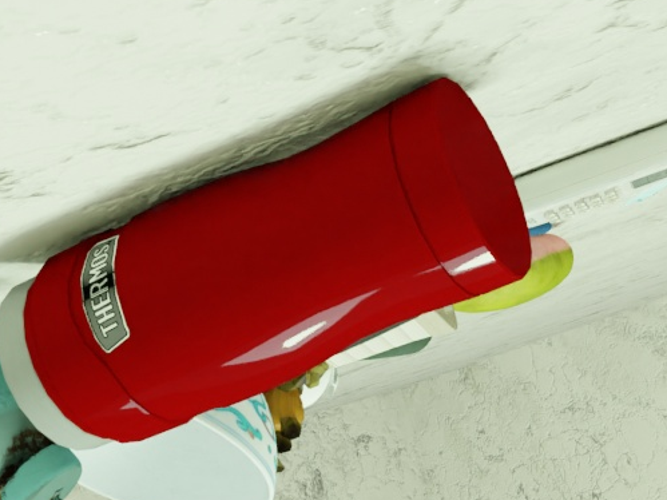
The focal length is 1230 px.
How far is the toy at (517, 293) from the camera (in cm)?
91.5
